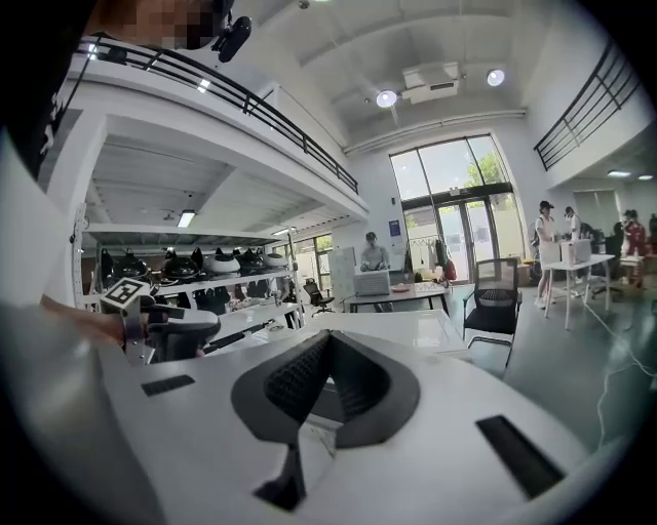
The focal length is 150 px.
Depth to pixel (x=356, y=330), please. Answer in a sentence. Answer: The range from the camera to pixel (x=356, y=330) is 0.4 meters.
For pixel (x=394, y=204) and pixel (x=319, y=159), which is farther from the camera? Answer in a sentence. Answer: Ranking pixel (x=394, y=204) and pixel (x=319, y=159) by depth, the farther comes out as pixel (x=394, y=204).
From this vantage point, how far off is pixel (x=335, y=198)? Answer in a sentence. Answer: The distance between the lens and pixel (x=335, y=198) is 3.1 meters.
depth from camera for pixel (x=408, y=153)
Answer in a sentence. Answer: The camera is separated from pixel (x=408, y=153) by 4.4 meters.
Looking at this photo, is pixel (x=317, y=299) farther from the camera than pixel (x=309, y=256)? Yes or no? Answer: No.
